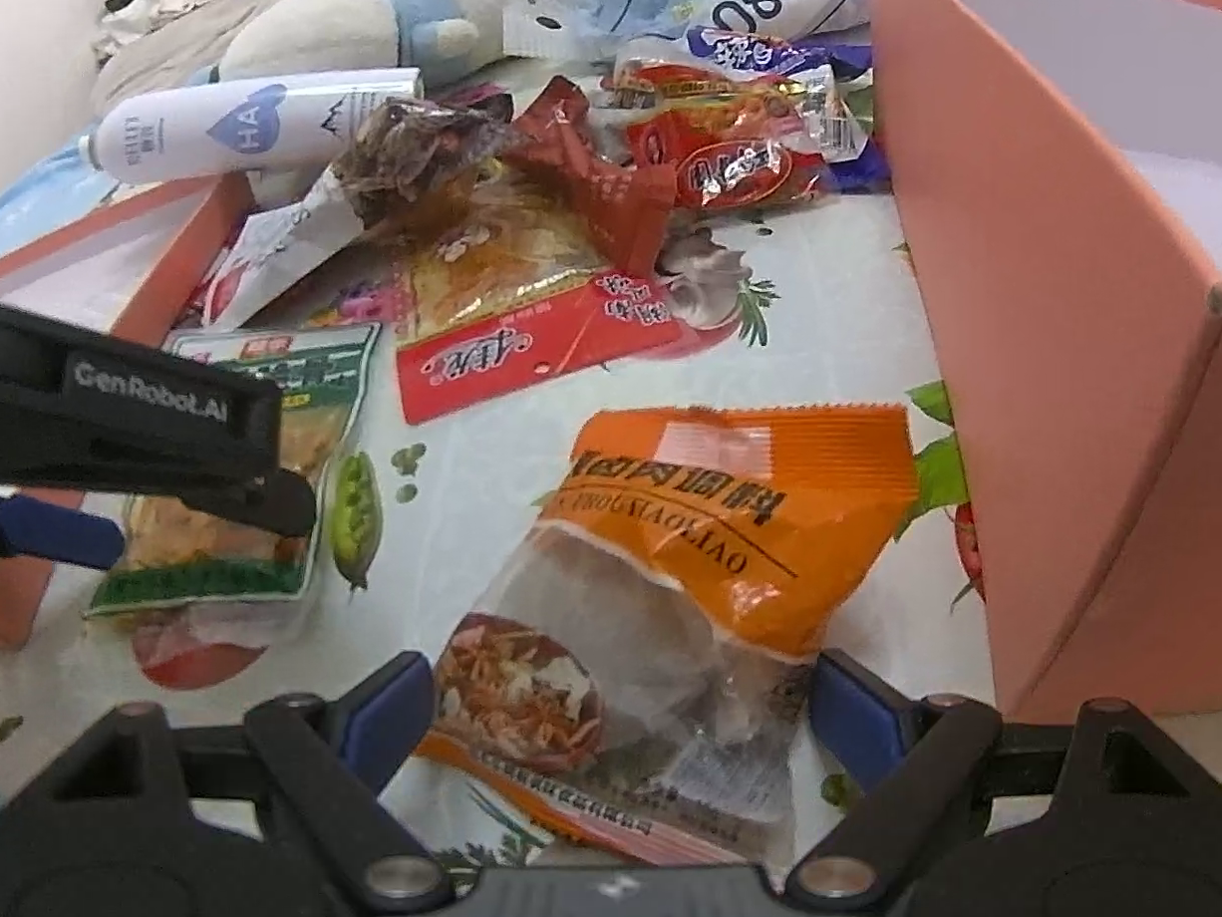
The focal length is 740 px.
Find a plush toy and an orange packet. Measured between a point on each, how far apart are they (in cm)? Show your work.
Plush toy: at (436, 16), depth ≈ 41.5 cm
Orange packet: at (623, 682), depth ≈ 12.9 cm
Difference in the image plane ≈ 37.4 cm
Depth difference = 41.5 - 12.9 = 28.6 cm
Distance = √(difference in the image plane² + depth difference²) = √(37.4² + 28.6²) = 47.1 cm
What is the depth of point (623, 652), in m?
0.13
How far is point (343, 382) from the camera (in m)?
0.27
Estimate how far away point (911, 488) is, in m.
0.13
